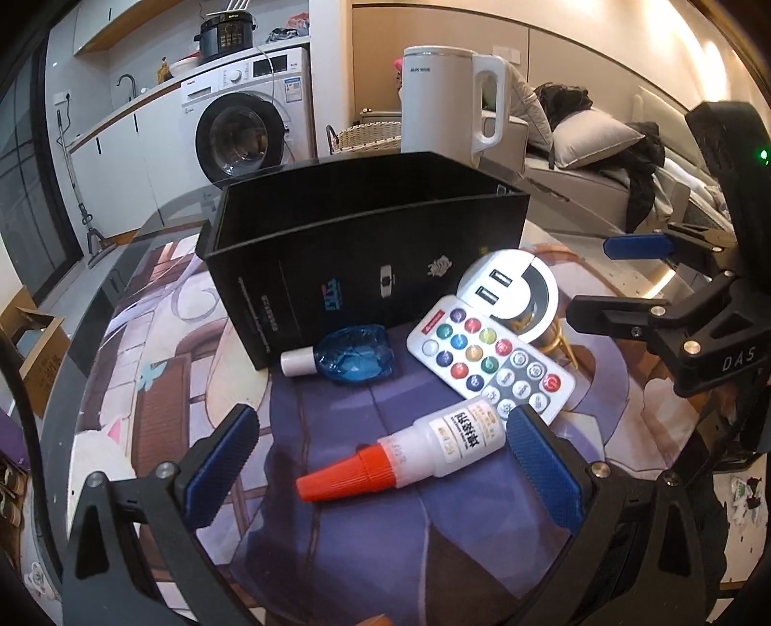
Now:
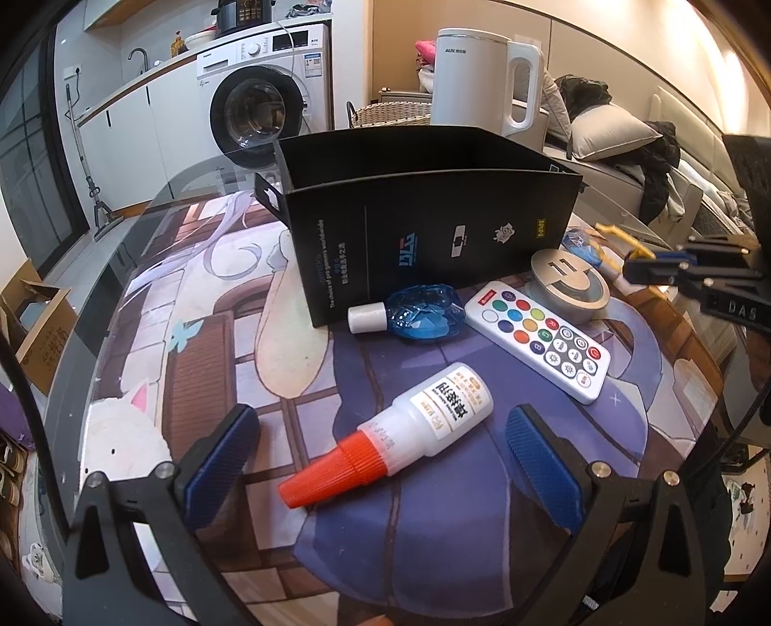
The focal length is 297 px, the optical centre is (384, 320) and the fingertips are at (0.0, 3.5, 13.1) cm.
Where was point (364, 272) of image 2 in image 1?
[292, 319]
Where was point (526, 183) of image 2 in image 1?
[461, 212]
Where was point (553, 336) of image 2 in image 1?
[500, 365]
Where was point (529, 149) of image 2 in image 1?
[483, 170]
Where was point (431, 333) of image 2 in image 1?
[360, 375]
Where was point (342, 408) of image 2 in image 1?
[273, 447]
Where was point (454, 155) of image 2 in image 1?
[396, 188]
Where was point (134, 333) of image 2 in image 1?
[111, 372]
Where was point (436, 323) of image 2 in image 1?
[362, 366]
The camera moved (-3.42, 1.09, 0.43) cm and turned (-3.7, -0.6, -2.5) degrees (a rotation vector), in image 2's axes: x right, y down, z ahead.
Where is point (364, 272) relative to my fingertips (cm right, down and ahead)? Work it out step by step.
Same point in image 1: (292, 319)
Lens distortion: small
Without the rotation = (292, 319) rotated by (3.7, 0.6, 2.5) degrees = (296, 296)
Parallax in x = 296 − 364 = -68 px
Pixels from centre = 296 − 384 = -88 px
Depth = (focal length × move right − pixels from centre × move ahead) ÷ parallax = (297 × (-3.42) − (-88) × 0.43) ÷ (-68) = (-1015.74 − (-37.84)) ÷ (-68) = -977.9 ÷ (-68) = 14.4 cm
Right of the camera = (x − centre x) × depth ÷ focal length = (364 − 384) × 14.4 ÷ 297 = -1.0 cm
Down from the camera = (y − centre y) × depth ÷ focal length = (272 − 320) × 14.4 ÷ 297 = -2.3 cm
From the fingertips = (right, down, depth) − fingertips = (-1.0, -2.3, 14.4) − (0.0, 3.5, 13.1) = (-1.0, -5.8, 1.3) cm
If I closed now, would that point be between the fingertips? no
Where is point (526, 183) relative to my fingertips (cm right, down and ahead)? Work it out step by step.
Same point in image 1: (461, 212)
Lens distortion: too large to triangulate
Depth ≈ 13.3 cm
Right of the camera ≈ 7.6 cm
Down from the camera ≈ -7.3 cm
From the fingertips = (right, down, depth) − fingertips = (7.6, -7.3, 13.3) − (0.0, 3.5, 13.1) = (7.6, -10.8, 0.2) cm
If I closed now, would that point be between the fingertips? no
